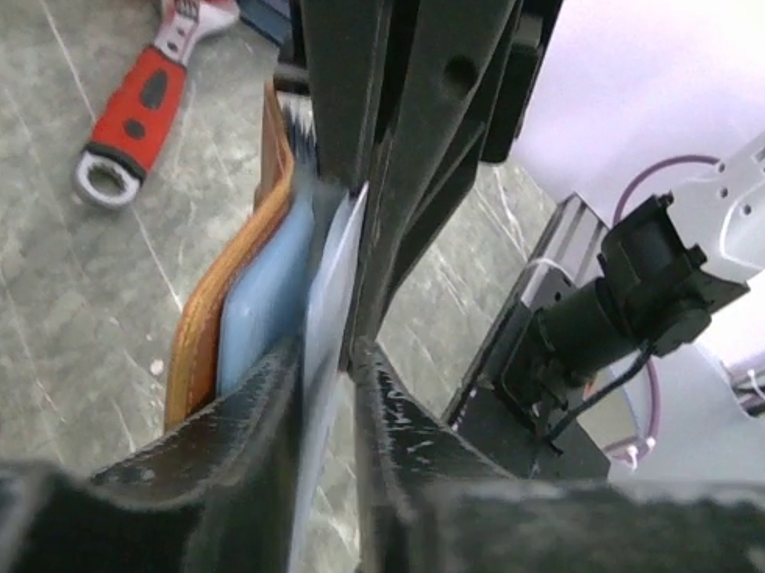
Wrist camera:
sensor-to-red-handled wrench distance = 13.7 inches
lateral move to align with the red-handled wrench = left 4.7 inches
